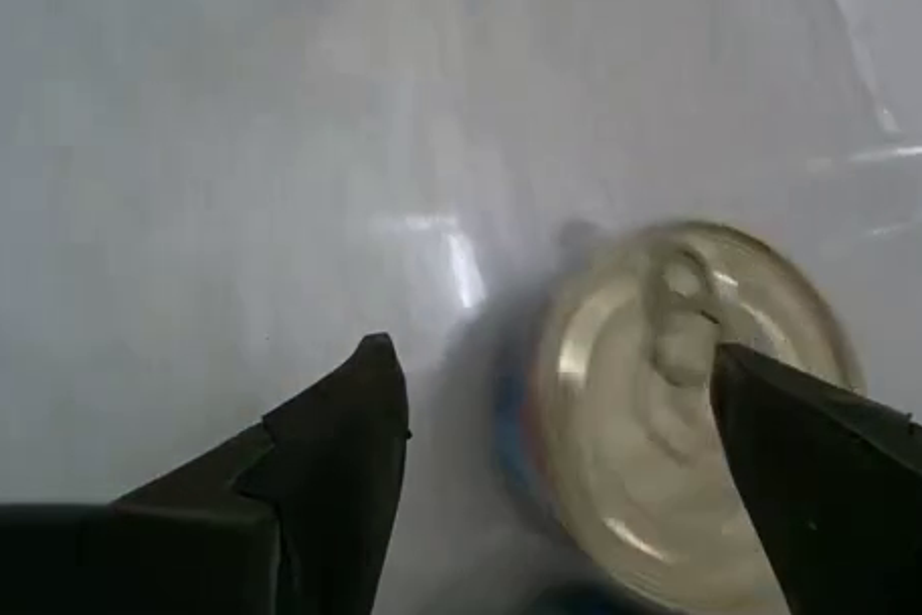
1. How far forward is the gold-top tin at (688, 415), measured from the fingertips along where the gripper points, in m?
Around 0.025 m forward.
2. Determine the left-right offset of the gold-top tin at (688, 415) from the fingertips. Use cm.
About 3.0 cm to the right, I think.
